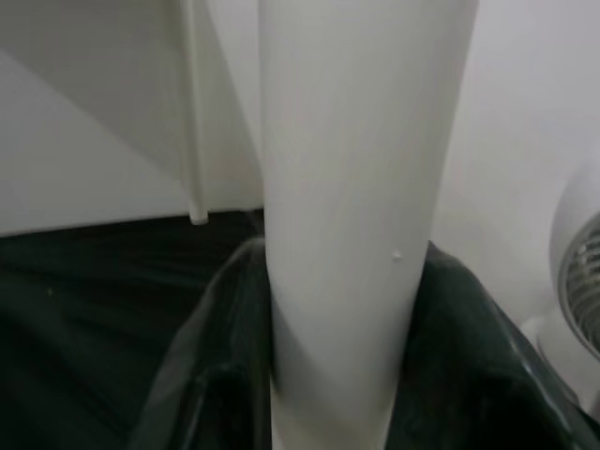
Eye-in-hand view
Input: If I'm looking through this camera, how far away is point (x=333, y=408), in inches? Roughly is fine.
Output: approximately 3 in
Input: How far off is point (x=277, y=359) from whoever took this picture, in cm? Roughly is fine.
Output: approximately 8 cm
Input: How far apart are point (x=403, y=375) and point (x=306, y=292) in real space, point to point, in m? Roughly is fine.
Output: approximately 0.03 m
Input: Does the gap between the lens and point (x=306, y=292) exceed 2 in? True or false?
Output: true
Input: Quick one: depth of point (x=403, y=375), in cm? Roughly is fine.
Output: approximately 8 cm
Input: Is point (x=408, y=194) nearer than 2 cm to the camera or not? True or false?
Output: false
